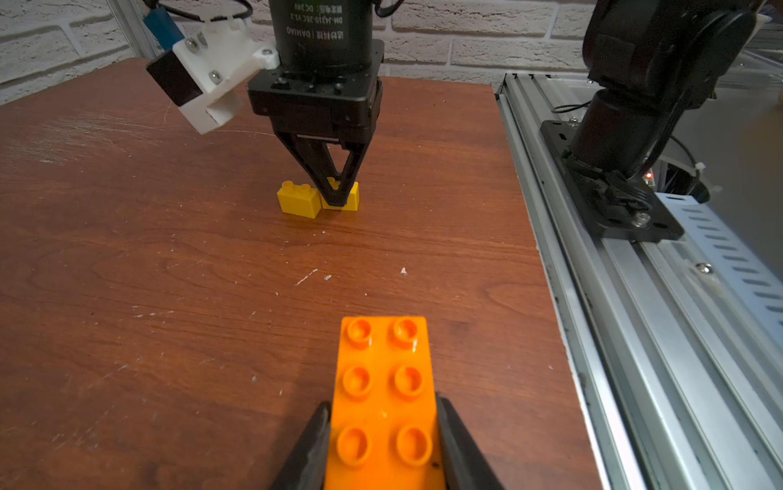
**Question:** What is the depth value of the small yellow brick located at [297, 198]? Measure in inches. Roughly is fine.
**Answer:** It's roughly 9 inches from the lens.

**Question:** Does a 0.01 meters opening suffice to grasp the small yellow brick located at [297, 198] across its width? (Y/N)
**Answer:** N

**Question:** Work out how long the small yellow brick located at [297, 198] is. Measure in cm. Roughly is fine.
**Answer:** Somewhere around 4 centimeters.

